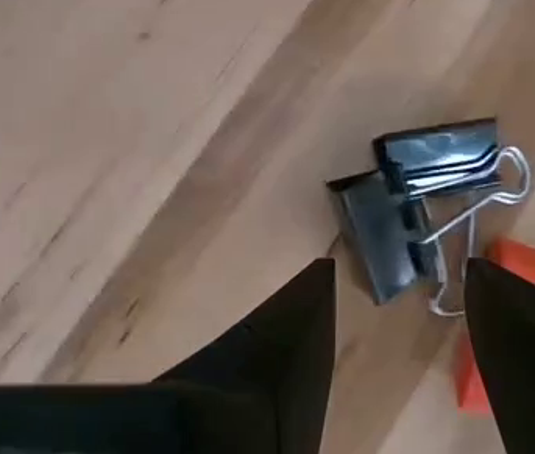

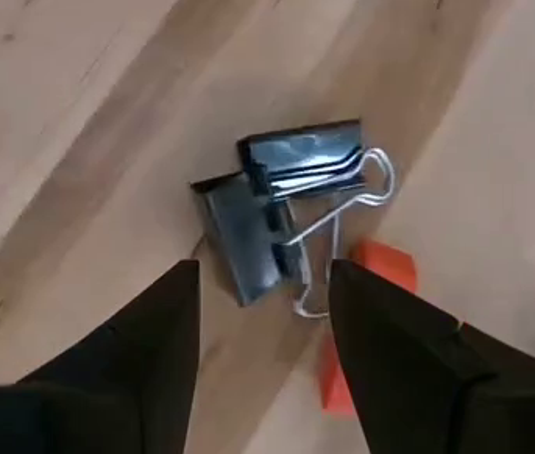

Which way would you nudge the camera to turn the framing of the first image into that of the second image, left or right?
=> Right.
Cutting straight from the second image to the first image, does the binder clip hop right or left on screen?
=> Right.
